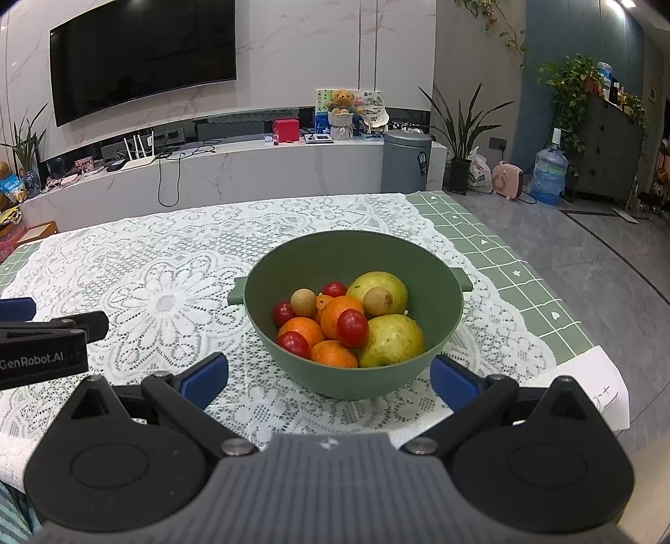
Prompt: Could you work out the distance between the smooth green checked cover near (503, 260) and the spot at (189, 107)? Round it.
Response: 177 cm

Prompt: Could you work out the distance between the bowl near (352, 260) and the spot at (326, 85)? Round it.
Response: 163 cm

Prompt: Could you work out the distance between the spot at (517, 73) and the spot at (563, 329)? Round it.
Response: 226 cm

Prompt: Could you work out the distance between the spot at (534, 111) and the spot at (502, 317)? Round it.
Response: 237 cm

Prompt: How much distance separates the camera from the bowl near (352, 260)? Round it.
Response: 36 cm

